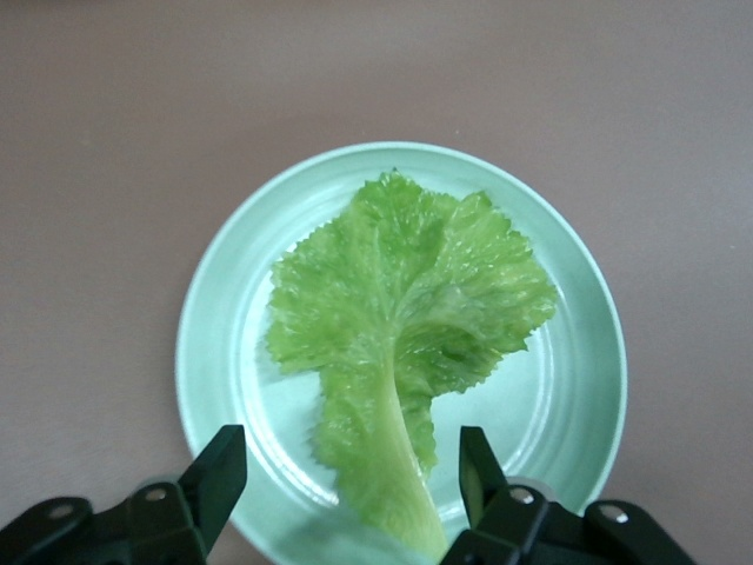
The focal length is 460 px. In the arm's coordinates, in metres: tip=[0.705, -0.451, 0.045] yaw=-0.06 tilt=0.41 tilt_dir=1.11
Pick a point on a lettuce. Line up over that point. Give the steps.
Lettuce: at (399, 328)
Where the gripper would land: (344, 454)
Offset right in the picture ≈ 0.024 m
Offset up in the picture ≈ 0.054 m
Picture right, in the arm's axes = (cos(yaw), sin(yaw)) = (cos(-0.06), sin(-0.06)) = (0.998, -0.060)
Picture up, in the arm's axes = (-sin(yaw), cos(yaw)) = (0.060, 0.998)
Move = offset right · picture right + offset up · picture up = 0.024 · (0.998, -0.060) + 0.054 · (0.060, 0.998) = (0.027, 0.052) m
Target = tip + move = (0.705, -0.451) + (0.027, 0.052) = (0.732, -0.399) m
Length of the move = √(0.027² + 0.052²) = 0.059 m
Already lined up (within 0.02 m)? 0.059 ≥ 0.02, so no
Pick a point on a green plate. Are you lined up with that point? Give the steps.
Green plate: at (571, 394)
Where the gripper would land: (344, 454)
Offset right in the picture ≈ 0.111 m
Offset up in the picture ≈ 0.025 m
Picture right, in the arm's axes = (cos(yaw), sin(yaw)) = (cos(-0.06), sin(-0.06)) = (0.998, -0.060)
Picture up, in the arm's axes = (-sin(yaw), cos(yaw)) = (0.060, 0.998)
Move = offset right · picture right + offset up · picture up = 0.111 · (0.998, -0.060) + 0.025 · (0.060, 0.998) = (0.112, 0.018) m
Target = tip + move = (0.705, -0.451) + (0.112, 0.018) = (0.817, -0.433) m
Length of the move = √(0.112² + 0.018²) = 0.113 m
Lined up (within 0.02 m)? 0.113 ≥ 0.02, so no
